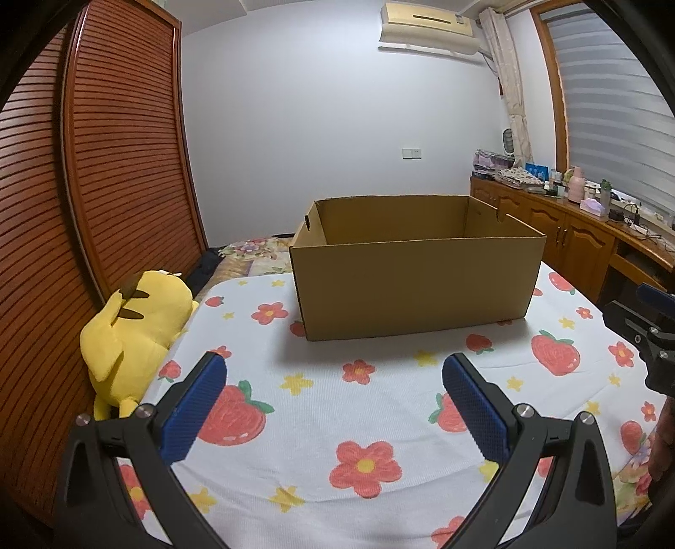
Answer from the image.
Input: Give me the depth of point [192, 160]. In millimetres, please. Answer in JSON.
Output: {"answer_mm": 1811}
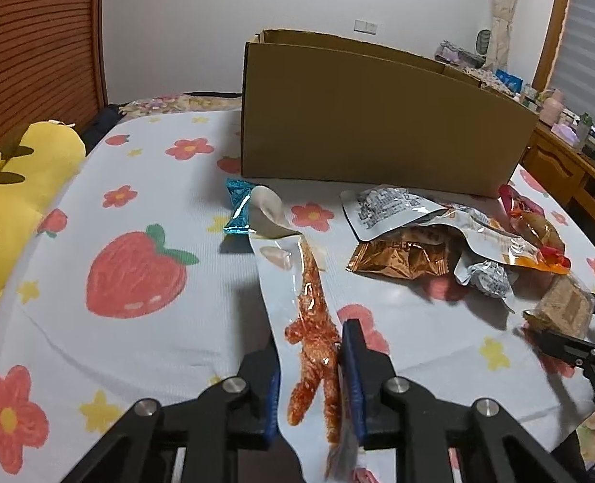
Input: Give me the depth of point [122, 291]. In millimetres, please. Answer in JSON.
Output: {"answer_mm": 161}
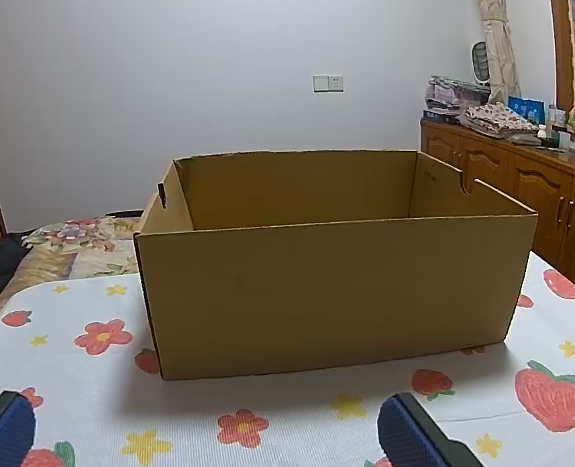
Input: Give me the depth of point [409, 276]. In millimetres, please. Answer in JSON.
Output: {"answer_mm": 285}
